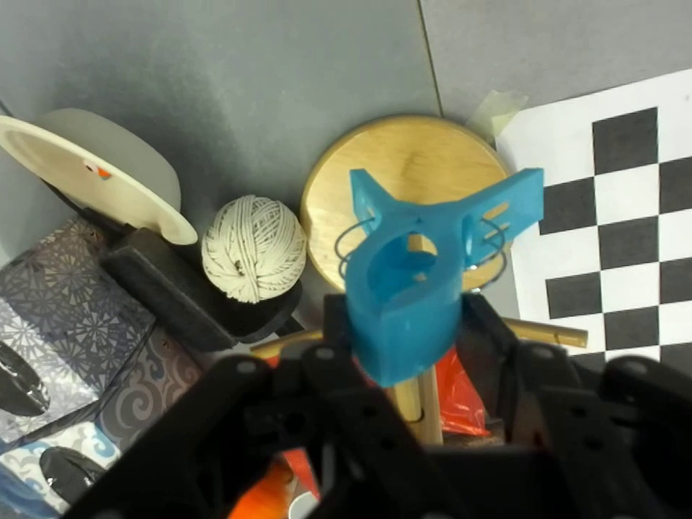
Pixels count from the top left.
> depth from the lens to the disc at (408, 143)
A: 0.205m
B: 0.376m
B: 0.376m
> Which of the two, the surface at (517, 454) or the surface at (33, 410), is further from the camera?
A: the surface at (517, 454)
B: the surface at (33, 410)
B: the surface at (33, 410)
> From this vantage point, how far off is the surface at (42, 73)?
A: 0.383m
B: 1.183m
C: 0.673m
A: 0.383m
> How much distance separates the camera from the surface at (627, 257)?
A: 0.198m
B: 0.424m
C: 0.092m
B: 0.424m
